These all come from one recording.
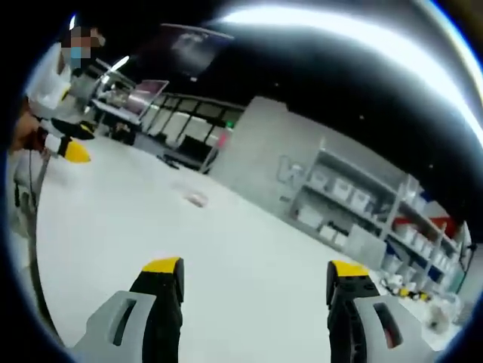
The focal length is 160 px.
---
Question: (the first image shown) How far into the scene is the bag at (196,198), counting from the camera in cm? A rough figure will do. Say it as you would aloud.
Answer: forty-six centimetres

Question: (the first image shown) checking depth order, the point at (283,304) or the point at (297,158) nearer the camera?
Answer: the point at (283,304)

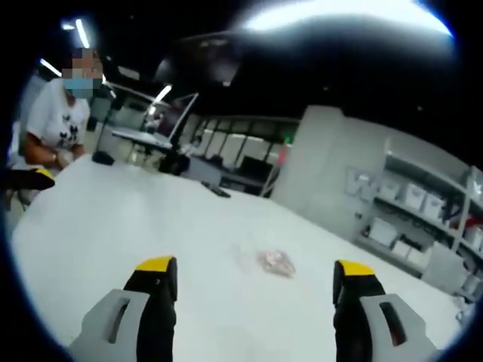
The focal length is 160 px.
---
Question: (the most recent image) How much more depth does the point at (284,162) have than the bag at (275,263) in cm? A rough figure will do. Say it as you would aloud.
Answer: two hundred sixty-six centimetres

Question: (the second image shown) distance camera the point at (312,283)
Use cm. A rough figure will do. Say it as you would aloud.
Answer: twenty-eight centimetres

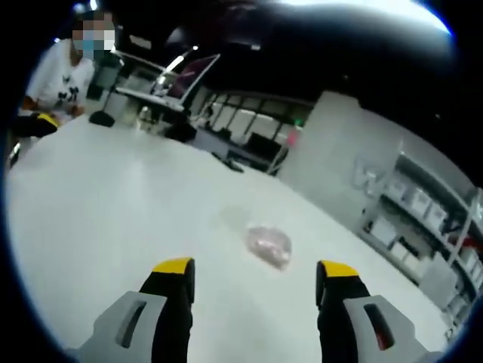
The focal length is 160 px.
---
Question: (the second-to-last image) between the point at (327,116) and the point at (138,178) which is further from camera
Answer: the point at (327,116)

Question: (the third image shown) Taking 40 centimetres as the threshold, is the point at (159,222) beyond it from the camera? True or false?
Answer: false

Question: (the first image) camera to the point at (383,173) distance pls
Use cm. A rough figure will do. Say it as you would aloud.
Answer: two hundred thirty-nine centimetres

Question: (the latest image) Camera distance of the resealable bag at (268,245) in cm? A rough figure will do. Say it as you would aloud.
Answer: twenty-two centimetres

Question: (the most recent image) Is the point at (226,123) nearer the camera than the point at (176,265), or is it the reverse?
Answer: the point at (176,265)

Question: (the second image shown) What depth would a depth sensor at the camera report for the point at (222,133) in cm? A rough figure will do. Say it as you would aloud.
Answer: four hundred ninety-two centimetres

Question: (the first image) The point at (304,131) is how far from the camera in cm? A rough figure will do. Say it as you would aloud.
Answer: two hundred ninety-two centimetres

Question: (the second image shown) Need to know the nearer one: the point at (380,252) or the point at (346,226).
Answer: the point at (380,252)

